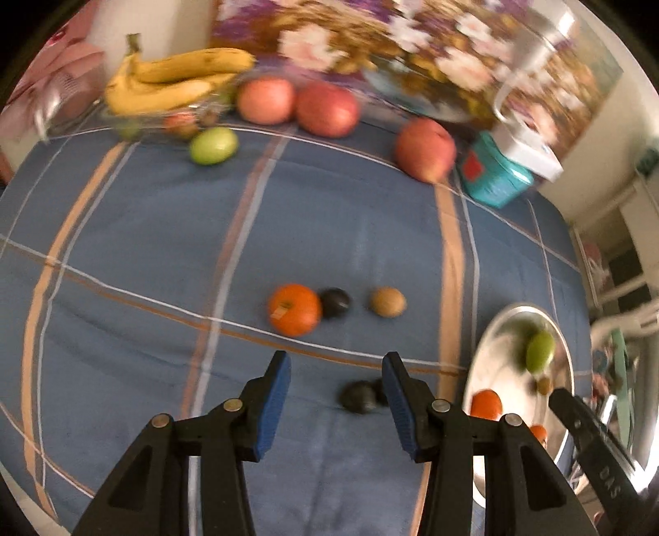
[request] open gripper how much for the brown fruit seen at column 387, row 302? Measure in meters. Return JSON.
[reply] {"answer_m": 0.031}
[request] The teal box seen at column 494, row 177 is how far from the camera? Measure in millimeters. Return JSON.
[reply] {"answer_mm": 254}
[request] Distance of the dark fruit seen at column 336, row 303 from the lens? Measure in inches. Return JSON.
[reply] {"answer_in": 7.2}
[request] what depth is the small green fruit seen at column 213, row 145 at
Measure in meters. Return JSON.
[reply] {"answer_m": 0.200}
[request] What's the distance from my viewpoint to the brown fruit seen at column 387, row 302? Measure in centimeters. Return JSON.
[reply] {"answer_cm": 19.4}
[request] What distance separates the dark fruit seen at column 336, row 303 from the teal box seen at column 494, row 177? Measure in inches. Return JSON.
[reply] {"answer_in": 10.5}
